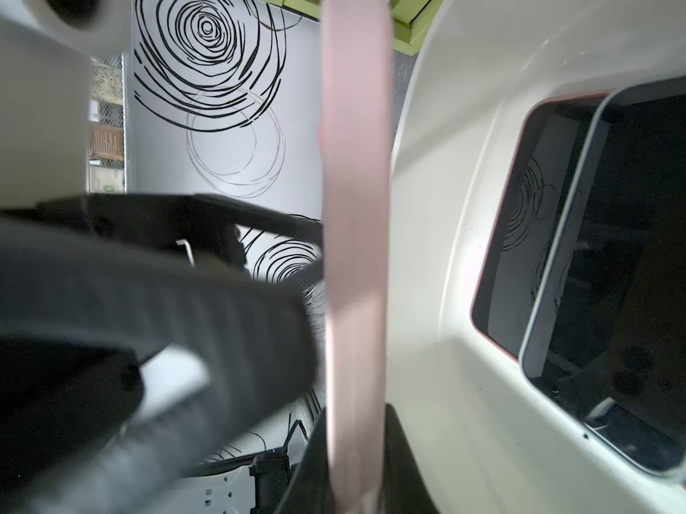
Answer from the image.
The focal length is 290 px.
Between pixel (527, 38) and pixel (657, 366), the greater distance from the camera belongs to pixel (527, 38).
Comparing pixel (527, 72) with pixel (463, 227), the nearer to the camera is pixel (527, 72).
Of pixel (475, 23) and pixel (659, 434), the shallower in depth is pixel (659, 434).
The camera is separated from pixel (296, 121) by 63.5 centimetres.
